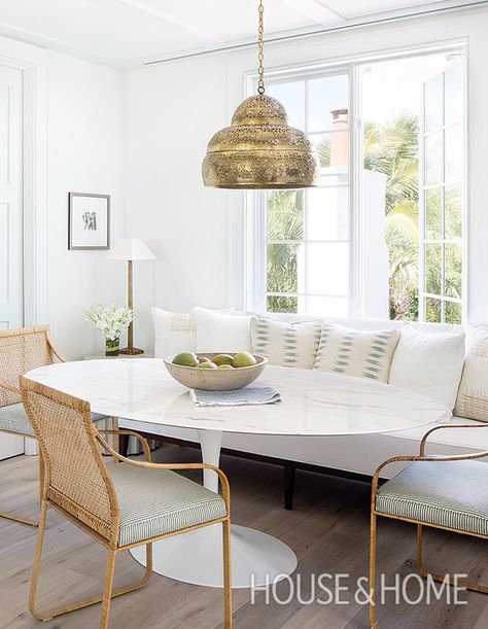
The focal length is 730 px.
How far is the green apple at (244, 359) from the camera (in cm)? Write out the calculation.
Edge pixels: (232, 360), (256, 359)
True span ≈ 8.8 cm
Apparent span = √((256 - 232)² + (360 - 359)²) = 24 px
Depth = focal length · true span / apparent span = 730 · 8.8 / 24 = 267.7 cm
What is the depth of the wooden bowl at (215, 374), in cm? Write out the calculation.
Edge pixels: (165, 369), (266, 364)
True span ≈ 36.2 cm
Apparent span = √((266 - 165)² + (369 - 364)²) = 101 px
Depth = focal length · true span / apparent span = 730 · 36.2 / 101 = 261.6 cm
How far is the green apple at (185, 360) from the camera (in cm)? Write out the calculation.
Edge pixels: (172, 359), (199, 362)
True span ≈ 9.8 cm
Apparent span = √((199 - 172)² + (362 - 359)²) = 27 px
Depth = focal length · true span / apparent span = 730 · 9.8 / 27 = 265.0 cm
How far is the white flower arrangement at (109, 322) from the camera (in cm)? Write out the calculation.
Edge pixels: (84, 313), (134, 313)
True span ≈ 31.4 cm
Apparent span = 134 - 84 = 50 px
Depth = focal length · true span / apparent span = 730 · 31.4 / 50 = 458.4 cm
